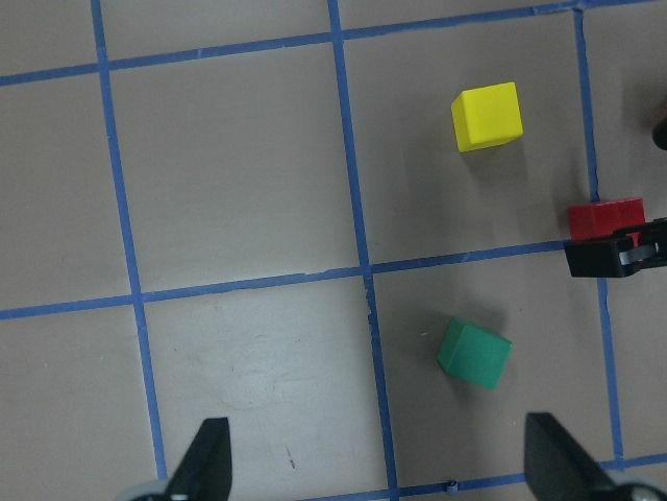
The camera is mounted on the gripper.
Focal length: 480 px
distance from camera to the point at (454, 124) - 488mm.
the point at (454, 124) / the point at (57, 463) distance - 547mm.
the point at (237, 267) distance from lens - 501mm.
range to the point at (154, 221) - 499mm.
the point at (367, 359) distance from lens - 506mm.
